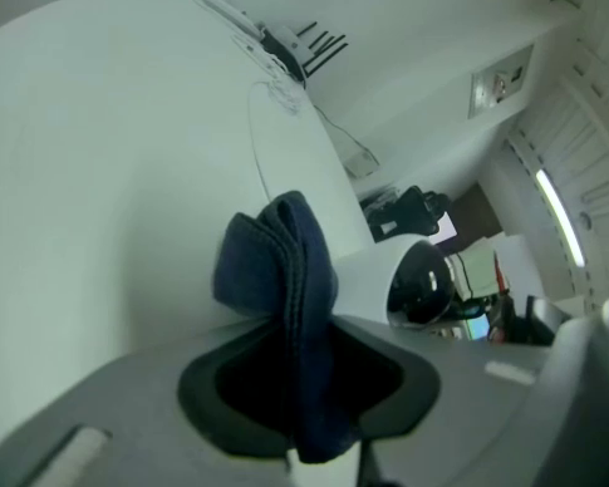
Point x=250, y=77 sits 25.2 centimeters from the camera.
Point x=216, y=188 and the cloth at x=285, y=269 sit about 8.3 centimeters from each other.
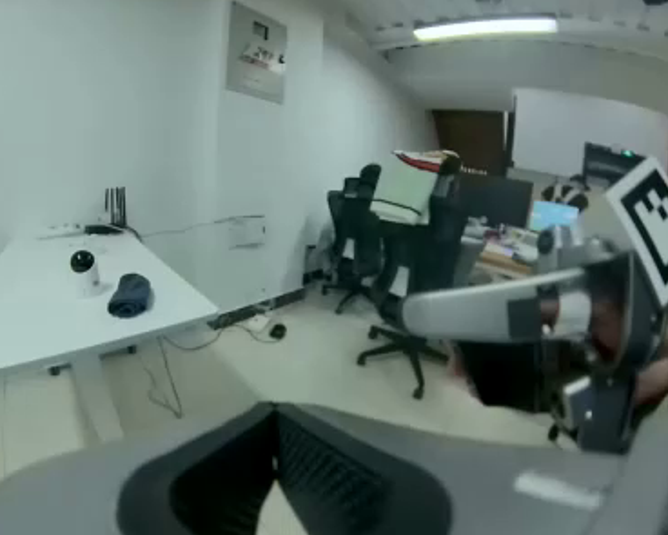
The cloth at x=131, y=296 sits 45.5 centimeters from the camera.
The cloth at x=131, y=296 and point x=414, y=58 sit about 366.9 centimeters from each other.
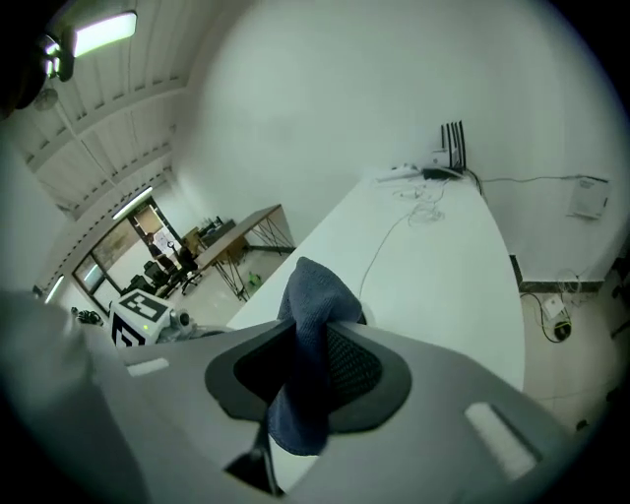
Point x=362, y=174 sits 90.8 centimeters from the camera.
Point x=361, y=215 and the dark blue cloth at x=310, y=326 sit about 50.5 centimeters from each other.
